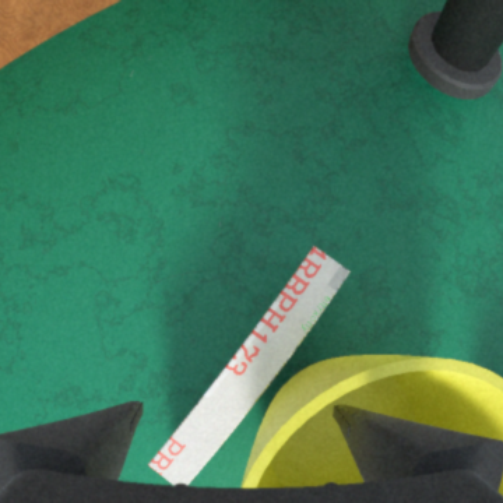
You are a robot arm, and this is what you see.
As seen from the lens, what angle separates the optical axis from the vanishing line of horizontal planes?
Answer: 79 degrees
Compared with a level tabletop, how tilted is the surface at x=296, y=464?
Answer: 0 degrees
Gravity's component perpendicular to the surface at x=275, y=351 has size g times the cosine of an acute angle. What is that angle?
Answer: 0 degrees
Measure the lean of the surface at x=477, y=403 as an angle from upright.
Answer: 2 degrees
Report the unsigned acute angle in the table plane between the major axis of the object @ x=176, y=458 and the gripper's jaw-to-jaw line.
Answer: 55 degrees
